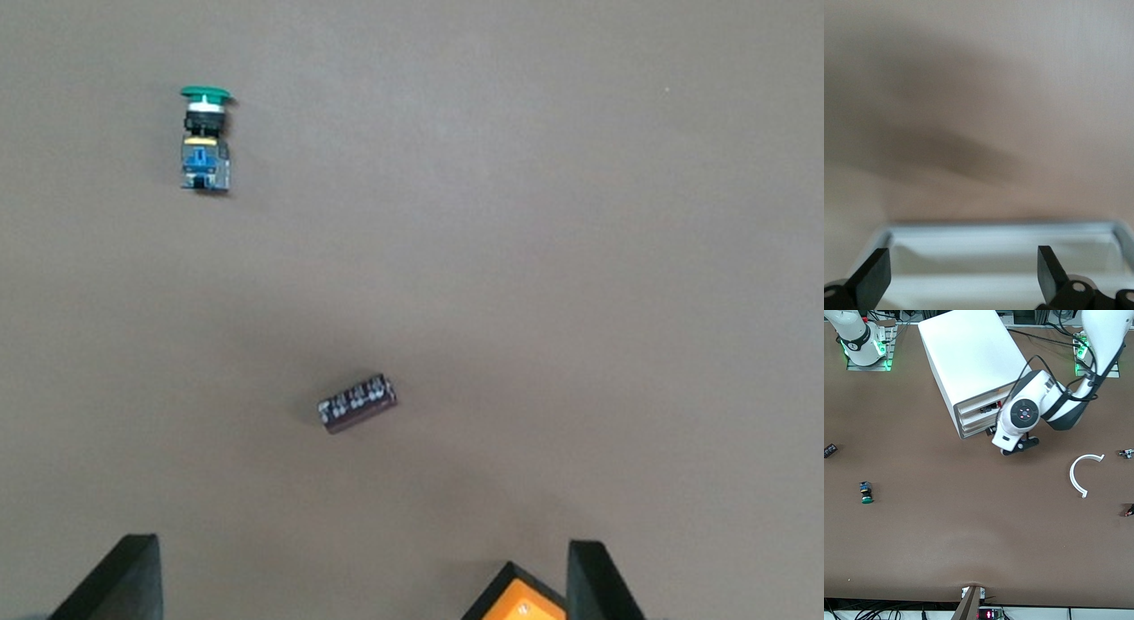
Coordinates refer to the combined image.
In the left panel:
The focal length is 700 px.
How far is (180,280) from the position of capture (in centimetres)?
58.0

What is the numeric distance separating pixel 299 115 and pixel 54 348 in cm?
28.4

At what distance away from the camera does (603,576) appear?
13.0 centimetres

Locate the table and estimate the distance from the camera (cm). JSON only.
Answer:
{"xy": [360, 574], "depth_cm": 62.5}

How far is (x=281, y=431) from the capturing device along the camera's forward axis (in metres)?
0.603

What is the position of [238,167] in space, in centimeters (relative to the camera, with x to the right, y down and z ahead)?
(-14.2, -11.6, 56.8)

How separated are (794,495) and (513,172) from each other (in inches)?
15.44

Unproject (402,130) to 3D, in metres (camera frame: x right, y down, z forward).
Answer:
(-0.008, -0.147, 0.568)

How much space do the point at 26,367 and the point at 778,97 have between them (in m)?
0.675

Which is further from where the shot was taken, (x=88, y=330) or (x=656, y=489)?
(x=656, y=489)

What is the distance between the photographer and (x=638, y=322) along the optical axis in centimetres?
59.9

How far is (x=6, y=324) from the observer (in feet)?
1.906

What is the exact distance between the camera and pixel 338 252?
0.581 m

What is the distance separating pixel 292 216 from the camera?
57.5 centimetres

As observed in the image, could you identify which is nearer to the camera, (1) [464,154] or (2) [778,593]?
(1) [464,154]

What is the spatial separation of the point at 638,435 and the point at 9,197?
57.1 cm

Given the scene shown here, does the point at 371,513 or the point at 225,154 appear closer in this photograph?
the point at 225,154

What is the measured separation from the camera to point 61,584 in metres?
0.617
